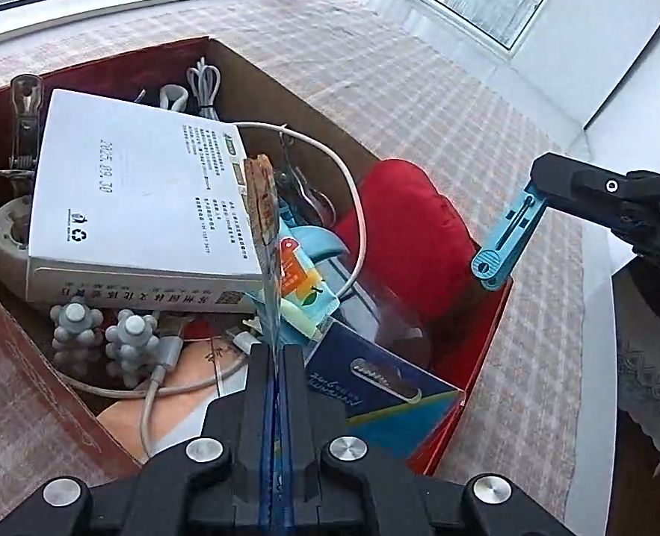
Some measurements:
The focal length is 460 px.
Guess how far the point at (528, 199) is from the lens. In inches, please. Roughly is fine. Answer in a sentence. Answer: The estimated depth of the point at (528, 199) from the camera is 8 inches.
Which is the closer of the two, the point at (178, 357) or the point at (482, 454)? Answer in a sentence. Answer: Of the point at (178, 357) and the point at (482, 454), the one in front from the camera's view is the point at (178, 357).
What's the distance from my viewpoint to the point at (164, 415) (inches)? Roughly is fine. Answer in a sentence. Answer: The point at (164, 415) lies at roughly 7 inches from the camera.
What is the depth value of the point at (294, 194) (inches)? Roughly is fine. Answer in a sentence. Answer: Measured from the camera, the point at (294, 194) is 13 inches away.
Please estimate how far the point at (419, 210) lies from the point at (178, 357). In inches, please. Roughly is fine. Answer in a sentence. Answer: The vector from the point at (419, 210) to the point at (178, 357) has a length of 6 inches.
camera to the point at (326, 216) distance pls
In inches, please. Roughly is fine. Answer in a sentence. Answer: The camera's distance to the point at (326, 216) comes out to 13 inches.
